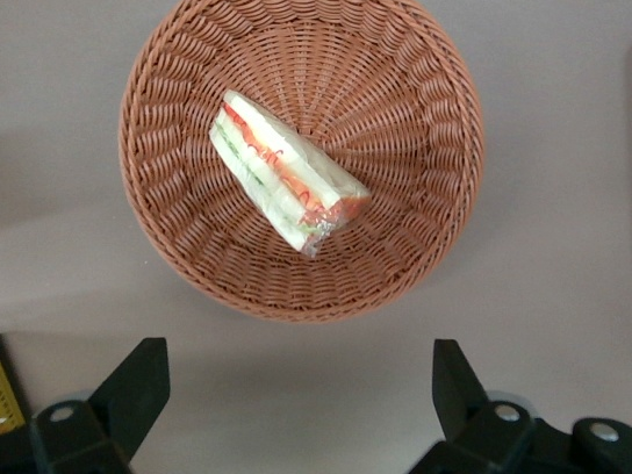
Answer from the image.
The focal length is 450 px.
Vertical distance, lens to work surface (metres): 0.41
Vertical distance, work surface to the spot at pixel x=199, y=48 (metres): 0.03
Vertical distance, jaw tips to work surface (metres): 0.27
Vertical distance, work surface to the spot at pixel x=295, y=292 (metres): 0.04
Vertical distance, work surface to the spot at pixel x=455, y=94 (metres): 0.05
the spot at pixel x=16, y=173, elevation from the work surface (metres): 0.00
